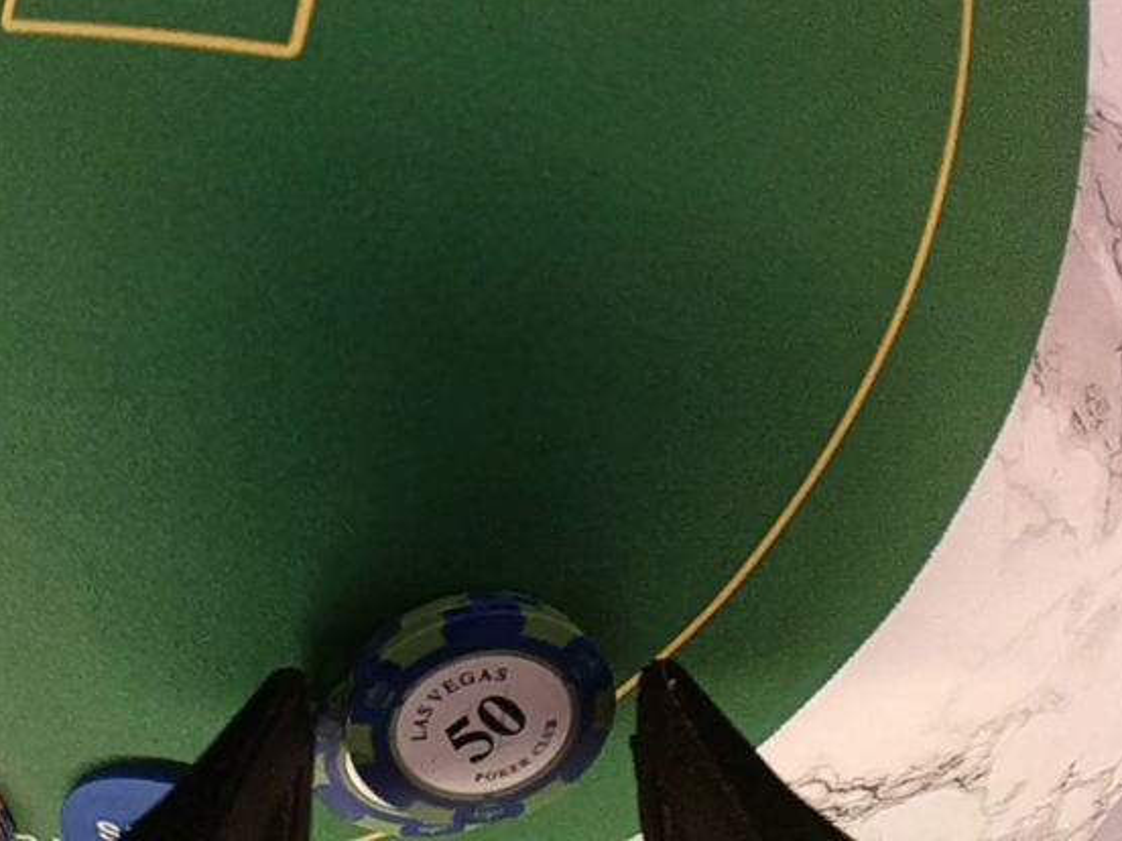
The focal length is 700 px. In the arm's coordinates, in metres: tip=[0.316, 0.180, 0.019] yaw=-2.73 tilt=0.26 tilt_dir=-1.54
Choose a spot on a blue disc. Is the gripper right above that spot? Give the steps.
Blue disc: at (108, 801)
Going straight down, the gripper lands at: (477, 703)
Error right in the picture ≈ -0.067 m
Error up in the picture ≈ -0.030 m
Picture right, in the arm's axes = (cos(yaw), sin(yaw)) = (cos(-2.73), sin(-2.73)) = (-0.916, -0.400)
Picture up, in the arm's axes = (-sin(yaw), cos(yaw)) = (0.400, -0.916)
Move = error right * picture right + error up * picture up = -0.067 * (-0.916, -0.400) + (-0.030) * (0.400, -0.916) = (0.049, 0.054) m
Target = tip + move = (0.316, 0.180) + (0.049, 0.054) = (0.365, 0.234) m
Length of the move = sqrt(0.049^2 + 0.054^2) = 0.073 m
Lined up (within 0.02 m)? 0.073 >= 0.02, so no
